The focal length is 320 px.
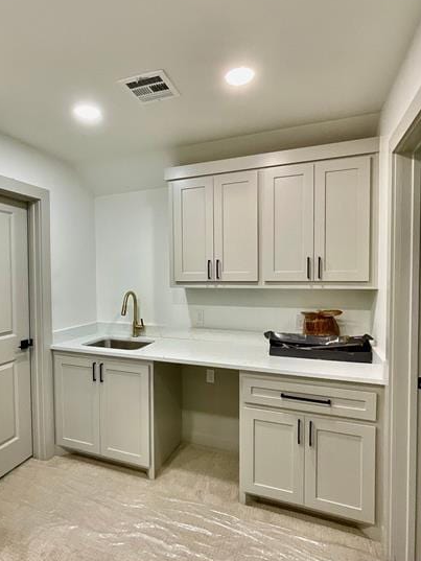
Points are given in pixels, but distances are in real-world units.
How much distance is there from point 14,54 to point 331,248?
6.69 feet

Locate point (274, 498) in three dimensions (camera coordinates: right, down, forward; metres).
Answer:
(0.38, 1.34, 2.01)

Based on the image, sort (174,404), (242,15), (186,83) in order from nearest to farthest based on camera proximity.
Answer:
(242,15), (186,83), (174,404)

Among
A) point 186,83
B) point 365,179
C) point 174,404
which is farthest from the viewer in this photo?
point 174,404

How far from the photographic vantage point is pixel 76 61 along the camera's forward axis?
4.82ft

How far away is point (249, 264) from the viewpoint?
2396 mm

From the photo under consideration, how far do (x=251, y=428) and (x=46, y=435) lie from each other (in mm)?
1655

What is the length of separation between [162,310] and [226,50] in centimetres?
208

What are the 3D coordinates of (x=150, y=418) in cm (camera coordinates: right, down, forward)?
(-43, 99, 227)

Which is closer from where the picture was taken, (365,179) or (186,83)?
(186,83)

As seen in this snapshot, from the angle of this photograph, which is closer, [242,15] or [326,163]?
[242,15]

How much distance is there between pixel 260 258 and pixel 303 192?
52cm

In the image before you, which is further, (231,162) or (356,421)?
(231,162)

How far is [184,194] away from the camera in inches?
99.6

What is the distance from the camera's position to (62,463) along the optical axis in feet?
7.98

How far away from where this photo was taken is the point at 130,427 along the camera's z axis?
7.54 feet

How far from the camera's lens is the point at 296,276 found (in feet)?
7.55

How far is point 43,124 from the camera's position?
81.5 inches

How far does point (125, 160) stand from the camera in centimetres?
271

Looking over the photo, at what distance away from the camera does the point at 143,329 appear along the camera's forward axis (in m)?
3.00

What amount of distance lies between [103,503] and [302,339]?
5.57 feet

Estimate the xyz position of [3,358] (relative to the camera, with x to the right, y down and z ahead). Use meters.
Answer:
(-1.52, 0.58, 2.22)

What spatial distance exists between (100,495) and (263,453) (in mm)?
1120
